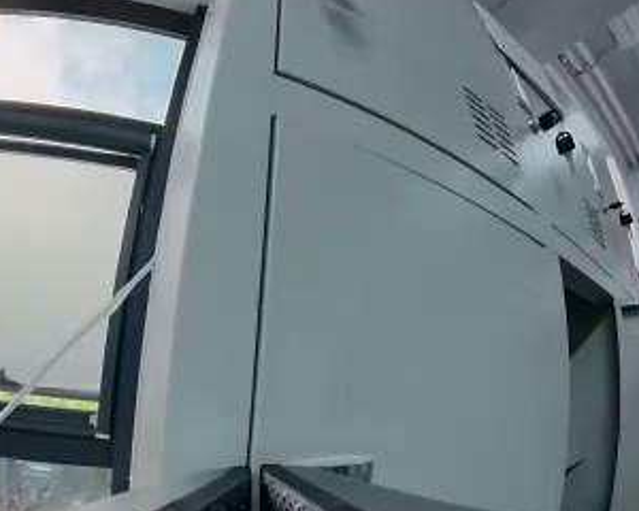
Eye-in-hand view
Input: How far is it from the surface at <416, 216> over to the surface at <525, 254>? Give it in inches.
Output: Around 5.1 inches, point to point.
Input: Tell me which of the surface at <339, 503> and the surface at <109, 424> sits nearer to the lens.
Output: The surface at <339, 503> is in front.
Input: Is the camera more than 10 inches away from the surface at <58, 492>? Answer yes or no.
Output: Yes.
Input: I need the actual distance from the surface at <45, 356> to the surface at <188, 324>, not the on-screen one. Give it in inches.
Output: 37.3 inches
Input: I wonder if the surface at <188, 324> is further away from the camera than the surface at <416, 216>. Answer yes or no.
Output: No.
